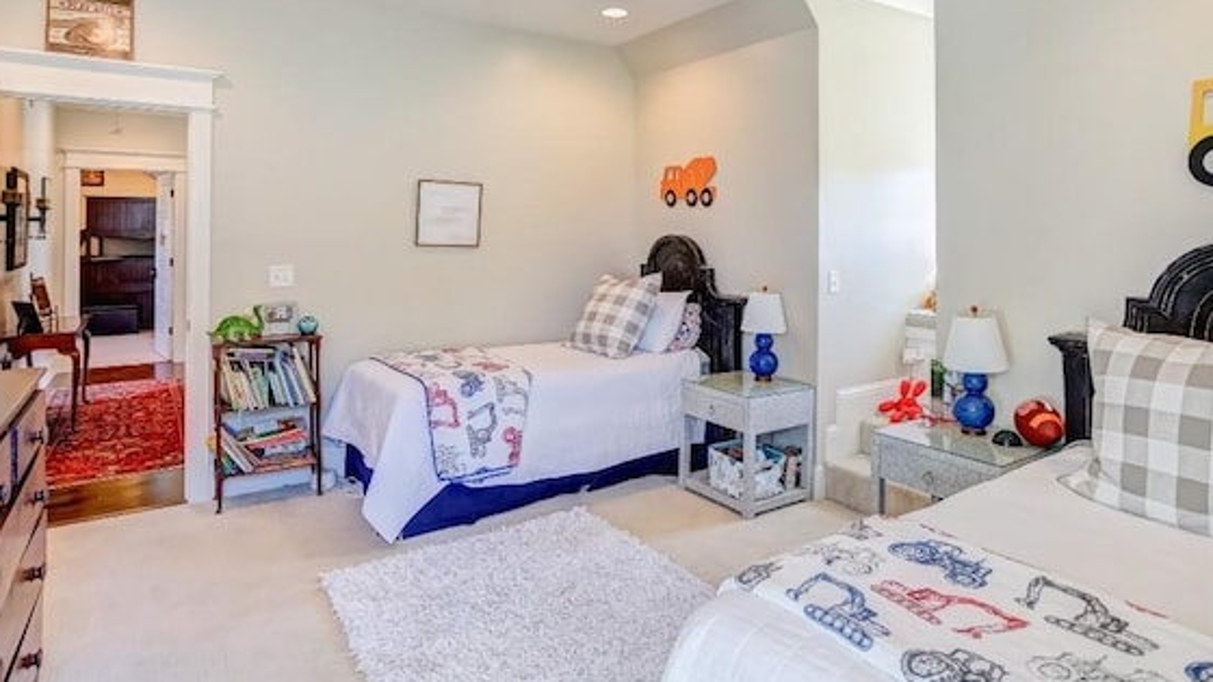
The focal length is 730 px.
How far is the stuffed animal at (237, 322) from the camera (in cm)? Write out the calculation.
Endpoints: (211, 335), (262, 322)
Real span ≈ 27.6 cm
Span in pixels = √((262 − 211)² + (335 − 322)²) = 53 px
Depth = focal length × real span ÷ span in pixels = 730 × 27.6 ÷ 53 = 380.2 cm
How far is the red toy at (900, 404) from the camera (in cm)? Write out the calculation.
Endpoints: (877, 410), (926, 410)
Real span ≈ 27.9 cm
Span in pixels = 926 − 877 = 49 px
Depth = focal length × real span ÷ span in pixels = 730 × 27.9 ÷ 49 = 415.7 cm
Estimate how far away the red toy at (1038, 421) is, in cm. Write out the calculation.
Endpoints: (1013, 423), (1064, 423)
Real span ≈ 19.2 cm
Span in pixels = 1064 − 1013 = 51 px
Depth = focal length × real span ÷ span in pixels = 730 × 19.2 ÷ 51 = 274.8 cm
